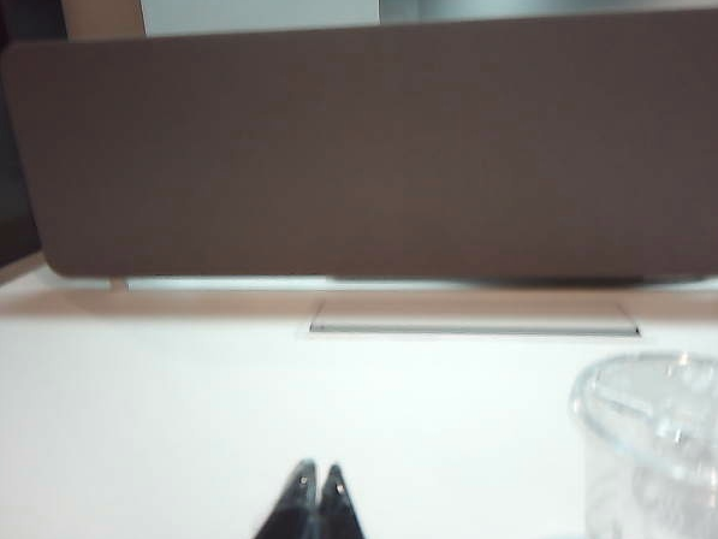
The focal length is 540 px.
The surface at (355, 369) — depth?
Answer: 55.7 cm
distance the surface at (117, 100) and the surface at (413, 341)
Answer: 46.8 cm
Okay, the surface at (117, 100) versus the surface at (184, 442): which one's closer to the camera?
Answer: the surface at (184, 442)
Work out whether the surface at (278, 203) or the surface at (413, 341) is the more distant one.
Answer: the surface at (278, 203)
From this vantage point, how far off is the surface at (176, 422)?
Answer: 48.6 cm
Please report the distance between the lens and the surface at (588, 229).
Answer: 69.1 cm
